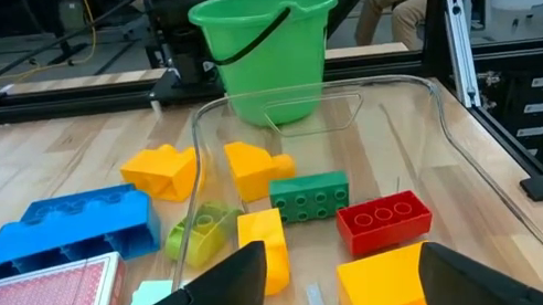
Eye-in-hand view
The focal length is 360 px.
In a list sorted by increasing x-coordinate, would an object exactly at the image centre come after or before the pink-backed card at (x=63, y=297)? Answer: after
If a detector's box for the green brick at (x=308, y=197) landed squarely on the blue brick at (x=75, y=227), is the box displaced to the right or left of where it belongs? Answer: left
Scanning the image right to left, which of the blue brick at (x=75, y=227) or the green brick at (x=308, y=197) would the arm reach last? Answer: the blue brick
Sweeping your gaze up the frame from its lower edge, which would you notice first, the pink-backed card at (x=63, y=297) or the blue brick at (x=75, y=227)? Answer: the pink-backed card
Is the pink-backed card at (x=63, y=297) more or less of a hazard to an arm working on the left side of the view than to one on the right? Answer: more
